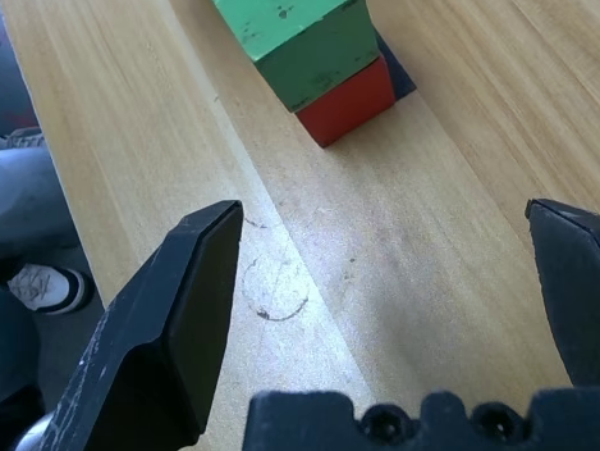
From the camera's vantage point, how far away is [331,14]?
5.82 inches

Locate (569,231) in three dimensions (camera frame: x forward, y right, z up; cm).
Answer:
(9.8, 5.4, -0.1)

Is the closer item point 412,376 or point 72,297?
point 412,376

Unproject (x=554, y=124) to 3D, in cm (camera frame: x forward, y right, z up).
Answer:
(19.9, 10.4, 4.1)

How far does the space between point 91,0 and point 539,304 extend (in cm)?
27.0

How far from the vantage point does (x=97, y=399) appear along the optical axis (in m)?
0.072

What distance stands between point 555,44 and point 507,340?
12.6 centimetres

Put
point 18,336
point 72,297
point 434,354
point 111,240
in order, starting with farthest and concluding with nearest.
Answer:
point 72,297, point 18,336, point 111,240, point 434,354

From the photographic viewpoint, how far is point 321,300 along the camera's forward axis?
20.9 centimetres

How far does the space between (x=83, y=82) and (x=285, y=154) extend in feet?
0.392

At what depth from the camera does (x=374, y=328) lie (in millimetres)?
200

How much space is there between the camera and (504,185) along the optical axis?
19.9 centimetres

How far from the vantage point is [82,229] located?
245 mm

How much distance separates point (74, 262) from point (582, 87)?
133.2 cm

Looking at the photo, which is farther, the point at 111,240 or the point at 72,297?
the point at 72,297

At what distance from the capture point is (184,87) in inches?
9.77

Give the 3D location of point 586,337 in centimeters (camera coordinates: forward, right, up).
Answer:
(9.2, 5.3, -2.1)

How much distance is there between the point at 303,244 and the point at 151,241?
7.1 centimetres

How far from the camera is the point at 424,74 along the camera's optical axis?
0.219 m

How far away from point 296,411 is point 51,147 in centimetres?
24.1

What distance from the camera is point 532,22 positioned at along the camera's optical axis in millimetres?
211

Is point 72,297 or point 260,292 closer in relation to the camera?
point 260,292

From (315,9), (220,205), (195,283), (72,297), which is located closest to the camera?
(195,283)
